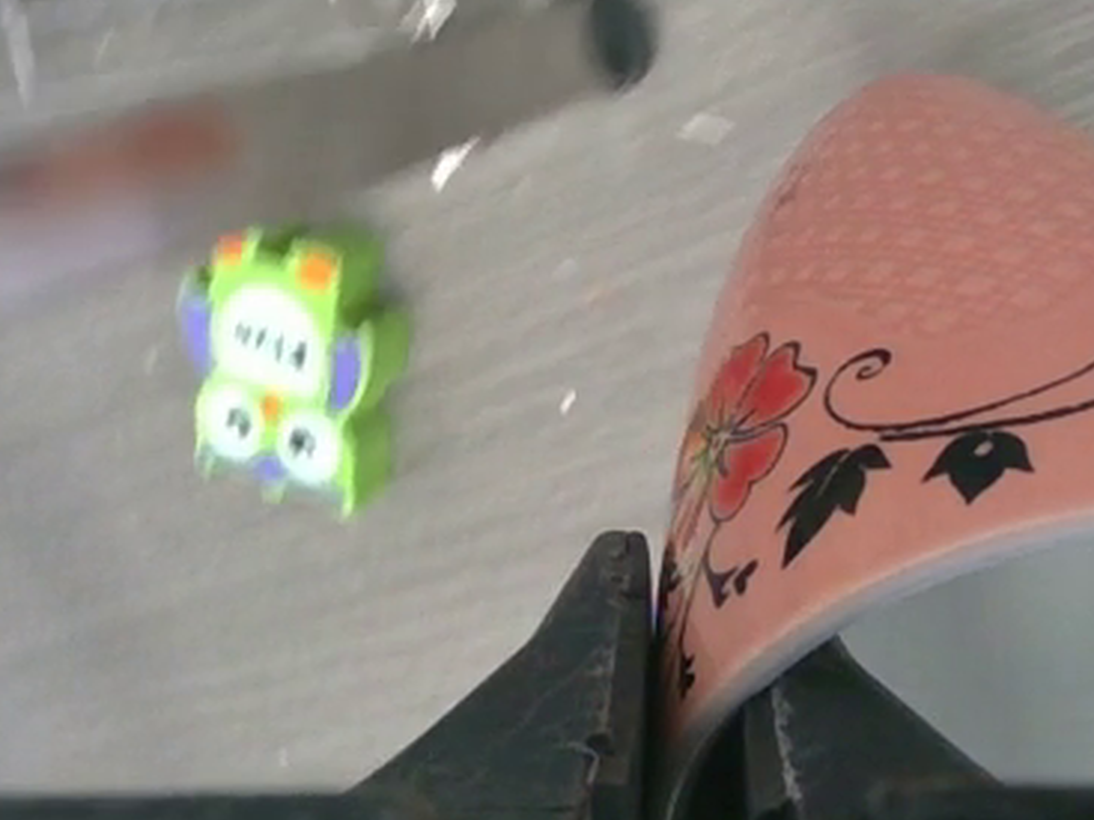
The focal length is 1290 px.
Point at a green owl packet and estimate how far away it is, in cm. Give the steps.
Position in the image: (290, 326)
Edges: (201, 371), (400, 371)
Size in the image = 400 - 201 = 199 px
True size ~ 5.2 cm
Distance = focal length * true size / size in the image = 1290 * 5.2 / 199 = 33.7 cm
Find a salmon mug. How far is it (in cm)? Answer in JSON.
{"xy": [1053, 475], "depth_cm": 9.1}
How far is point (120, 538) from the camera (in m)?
0.39
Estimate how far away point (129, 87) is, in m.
0.32
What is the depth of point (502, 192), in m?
0.30
